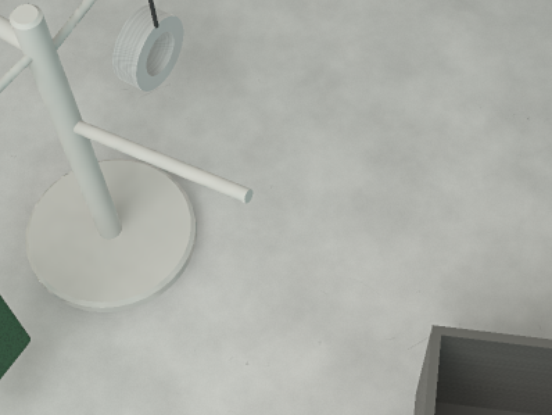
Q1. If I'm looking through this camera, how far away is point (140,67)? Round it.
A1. 68 cm

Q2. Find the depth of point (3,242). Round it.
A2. 76 cm

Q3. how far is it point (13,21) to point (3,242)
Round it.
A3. 26 cm

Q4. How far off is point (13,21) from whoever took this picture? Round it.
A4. 54 cm

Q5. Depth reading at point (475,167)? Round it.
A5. 78 cm

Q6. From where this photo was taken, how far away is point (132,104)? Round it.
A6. 82 cm

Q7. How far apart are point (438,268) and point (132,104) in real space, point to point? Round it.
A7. 28 cm

